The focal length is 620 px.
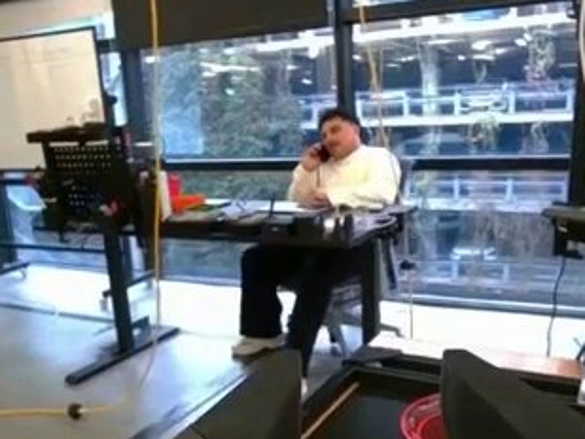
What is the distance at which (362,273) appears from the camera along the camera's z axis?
2526 millimetres

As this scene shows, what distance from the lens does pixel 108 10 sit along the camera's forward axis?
4084 mm

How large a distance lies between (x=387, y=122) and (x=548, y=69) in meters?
0.889

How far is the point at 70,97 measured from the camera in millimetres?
4222

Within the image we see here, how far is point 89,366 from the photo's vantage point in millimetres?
2993

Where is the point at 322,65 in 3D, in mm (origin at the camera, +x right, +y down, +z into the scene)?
(178, -882, 3605)

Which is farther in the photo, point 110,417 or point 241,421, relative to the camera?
point 110,417

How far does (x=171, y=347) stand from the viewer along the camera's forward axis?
3.214m

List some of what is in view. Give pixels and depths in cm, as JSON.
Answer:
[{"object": "person", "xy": [354, 178], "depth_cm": 264.6}]

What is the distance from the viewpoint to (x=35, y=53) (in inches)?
168.75

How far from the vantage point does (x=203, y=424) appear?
0.241 ft

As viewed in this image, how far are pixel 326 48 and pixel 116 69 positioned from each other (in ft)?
4.675

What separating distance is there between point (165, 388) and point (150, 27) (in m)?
2.323

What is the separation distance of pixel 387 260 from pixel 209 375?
99.6cm

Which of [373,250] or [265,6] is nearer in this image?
[373,250]

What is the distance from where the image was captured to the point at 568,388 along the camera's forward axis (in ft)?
2.354

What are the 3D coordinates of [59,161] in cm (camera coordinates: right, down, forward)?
(-95.8, -23.3, 257.8)

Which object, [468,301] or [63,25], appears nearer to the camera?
[468,301]
